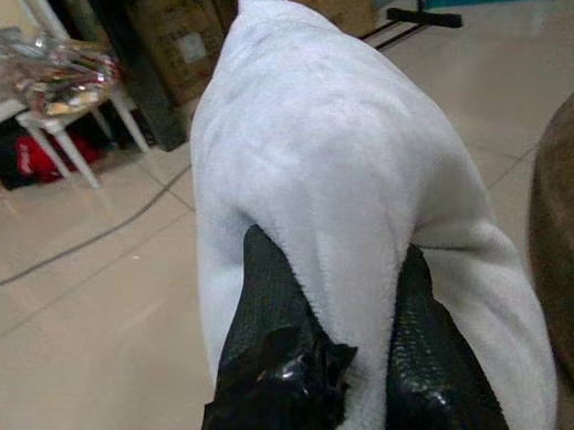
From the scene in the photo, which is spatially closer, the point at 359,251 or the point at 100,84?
the point at 359,251

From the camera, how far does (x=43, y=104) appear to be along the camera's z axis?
1227 mm

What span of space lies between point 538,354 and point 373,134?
0.08 meters

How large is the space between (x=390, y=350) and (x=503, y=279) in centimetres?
6.9

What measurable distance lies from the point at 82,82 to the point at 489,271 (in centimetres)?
133.6

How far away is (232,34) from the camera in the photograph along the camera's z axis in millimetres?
176

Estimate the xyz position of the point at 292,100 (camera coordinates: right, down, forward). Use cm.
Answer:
(0.1, -2.1, 8.3)

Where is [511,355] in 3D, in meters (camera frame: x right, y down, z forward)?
(0.054, 0.034, 0.108)

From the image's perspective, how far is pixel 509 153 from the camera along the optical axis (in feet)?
3.08

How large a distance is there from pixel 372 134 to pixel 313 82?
0.082 ft

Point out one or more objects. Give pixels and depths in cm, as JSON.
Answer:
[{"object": "pillow", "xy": [358, 164], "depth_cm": 6.3}]

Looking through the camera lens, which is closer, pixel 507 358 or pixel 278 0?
pixel 507 358

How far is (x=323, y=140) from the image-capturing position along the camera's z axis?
2.59 inches

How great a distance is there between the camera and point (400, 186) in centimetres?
6.5

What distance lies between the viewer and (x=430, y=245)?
11.4cm

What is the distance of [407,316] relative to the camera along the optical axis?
6.1cm

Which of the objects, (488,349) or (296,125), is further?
(488,349)

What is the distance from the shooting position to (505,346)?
0.356 feet
